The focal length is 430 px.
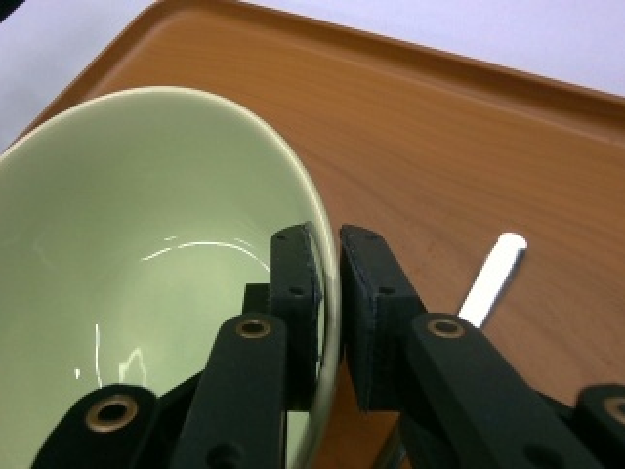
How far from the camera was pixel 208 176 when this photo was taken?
160mm

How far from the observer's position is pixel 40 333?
159mm

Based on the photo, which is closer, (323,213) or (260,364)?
(260,364)

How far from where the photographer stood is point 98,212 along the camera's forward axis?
0.17 m

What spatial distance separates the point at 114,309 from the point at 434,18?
0.21m

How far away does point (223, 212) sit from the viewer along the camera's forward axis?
0.551 ft

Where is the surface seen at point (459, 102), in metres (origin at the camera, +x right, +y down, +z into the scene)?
(0.063, -0.057, 0.187)

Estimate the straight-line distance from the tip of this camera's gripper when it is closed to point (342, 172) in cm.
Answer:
8.3

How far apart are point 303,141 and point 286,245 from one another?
11.7 cm

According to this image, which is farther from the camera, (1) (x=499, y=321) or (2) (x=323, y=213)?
(1) (x=499, y=321)

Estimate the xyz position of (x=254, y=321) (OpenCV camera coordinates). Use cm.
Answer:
(-1.0, 1.5, 7.2)

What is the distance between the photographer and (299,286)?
7.9 cm

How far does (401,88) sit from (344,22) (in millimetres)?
65

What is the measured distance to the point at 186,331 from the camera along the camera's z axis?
0.542 feet

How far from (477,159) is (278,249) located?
0.372 feet

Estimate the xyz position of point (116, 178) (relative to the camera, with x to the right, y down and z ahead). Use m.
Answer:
(-0.078, -0.022, 0.162)

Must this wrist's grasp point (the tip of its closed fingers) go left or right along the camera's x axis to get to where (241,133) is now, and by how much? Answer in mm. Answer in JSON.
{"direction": "left", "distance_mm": 23}

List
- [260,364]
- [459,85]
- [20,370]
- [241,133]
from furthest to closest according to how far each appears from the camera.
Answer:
[459,85] > [20,370] > [241,133] > [260,364]

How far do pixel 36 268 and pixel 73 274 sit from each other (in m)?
0.01

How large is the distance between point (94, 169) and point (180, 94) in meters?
0.05

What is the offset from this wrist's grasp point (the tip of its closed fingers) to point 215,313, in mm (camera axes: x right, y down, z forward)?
(-40, 23, 53)

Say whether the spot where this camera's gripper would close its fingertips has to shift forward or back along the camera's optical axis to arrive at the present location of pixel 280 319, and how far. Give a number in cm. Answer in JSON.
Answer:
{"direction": "back", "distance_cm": 4.0}

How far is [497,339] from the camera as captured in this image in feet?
0.46

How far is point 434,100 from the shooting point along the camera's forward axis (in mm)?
191

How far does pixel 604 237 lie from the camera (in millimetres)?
146

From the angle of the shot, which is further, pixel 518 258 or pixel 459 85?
pixel 459 85

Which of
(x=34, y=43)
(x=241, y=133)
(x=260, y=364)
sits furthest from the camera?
(x=34, y=43)
